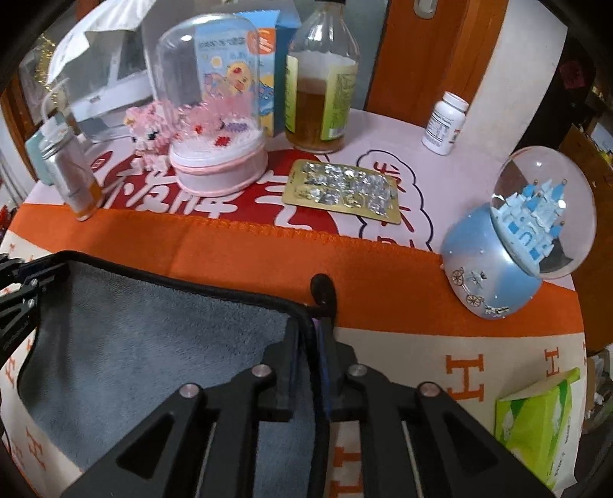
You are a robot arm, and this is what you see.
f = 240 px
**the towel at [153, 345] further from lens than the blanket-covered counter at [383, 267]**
No.

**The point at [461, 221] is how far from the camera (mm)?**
171 mm.

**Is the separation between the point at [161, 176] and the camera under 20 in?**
Yes.

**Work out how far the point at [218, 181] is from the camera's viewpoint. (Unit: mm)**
200 mm.

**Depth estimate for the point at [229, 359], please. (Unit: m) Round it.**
0.13 m.

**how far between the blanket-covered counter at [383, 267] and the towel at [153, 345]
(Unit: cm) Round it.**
19 cm.

